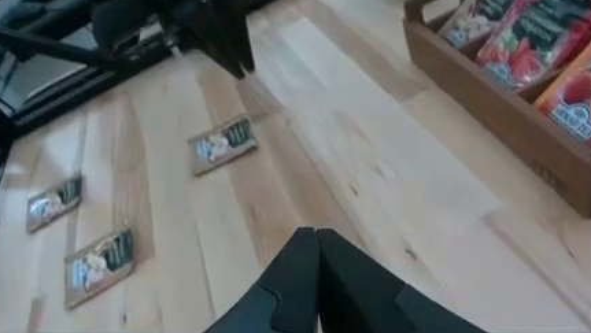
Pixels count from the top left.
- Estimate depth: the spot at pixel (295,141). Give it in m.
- 0.440 m.
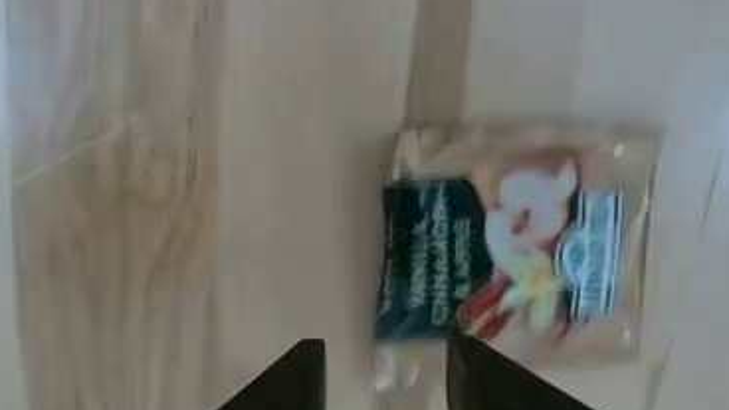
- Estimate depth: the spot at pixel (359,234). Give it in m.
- 0.164 m.
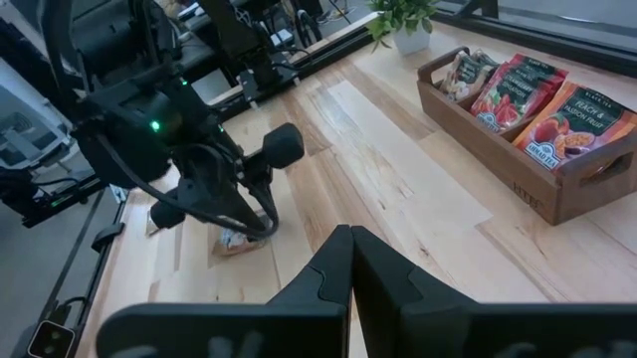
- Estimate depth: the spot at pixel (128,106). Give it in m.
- 0.248 m.
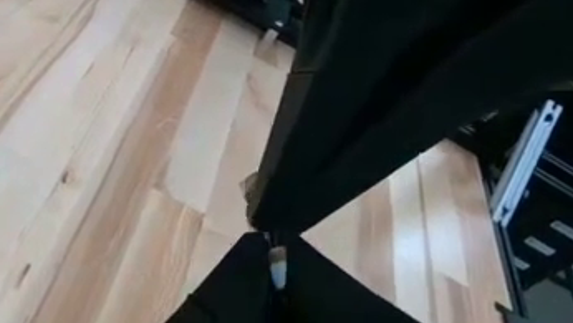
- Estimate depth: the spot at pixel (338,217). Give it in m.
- 0.484 m.
